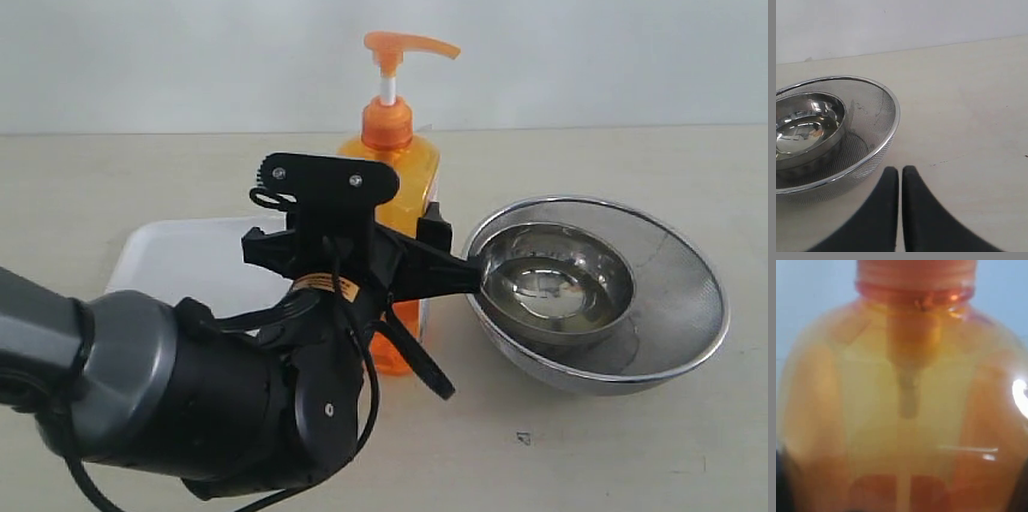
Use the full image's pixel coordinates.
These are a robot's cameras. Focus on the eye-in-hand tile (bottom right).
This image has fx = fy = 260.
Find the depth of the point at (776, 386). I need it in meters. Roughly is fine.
Estimated at 0.41 meters.
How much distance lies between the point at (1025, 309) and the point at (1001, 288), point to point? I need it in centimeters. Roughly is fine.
Just about 8 centimeters.
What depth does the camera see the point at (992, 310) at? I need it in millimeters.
Somewhere near 492 millimeters.
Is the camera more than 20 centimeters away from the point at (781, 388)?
yes
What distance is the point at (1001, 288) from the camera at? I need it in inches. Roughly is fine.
Estimated at 18 inches.
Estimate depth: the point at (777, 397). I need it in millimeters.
Roughly 387 millimeters.
